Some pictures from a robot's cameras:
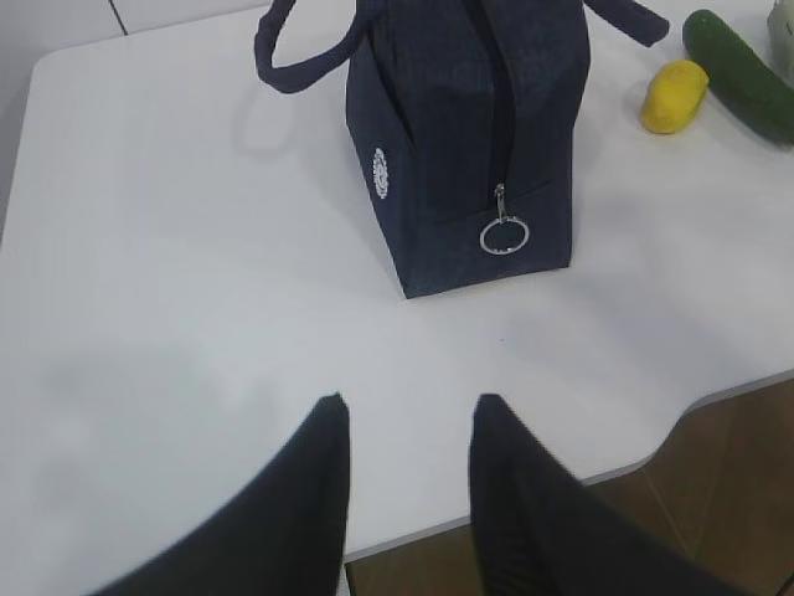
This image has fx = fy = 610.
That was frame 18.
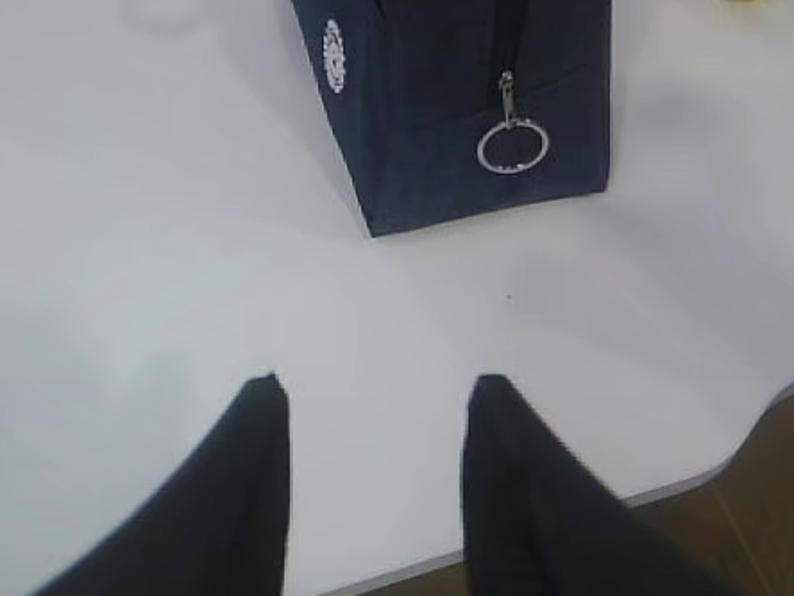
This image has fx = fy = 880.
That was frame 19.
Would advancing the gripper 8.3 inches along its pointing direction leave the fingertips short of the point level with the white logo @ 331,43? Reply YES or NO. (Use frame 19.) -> YES.
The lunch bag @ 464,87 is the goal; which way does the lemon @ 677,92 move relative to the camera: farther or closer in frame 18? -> Closer.
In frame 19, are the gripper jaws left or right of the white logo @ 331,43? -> Right.
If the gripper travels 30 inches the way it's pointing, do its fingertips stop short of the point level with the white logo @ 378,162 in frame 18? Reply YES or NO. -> NO.
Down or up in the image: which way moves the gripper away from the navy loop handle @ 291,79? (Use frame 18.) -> Down.
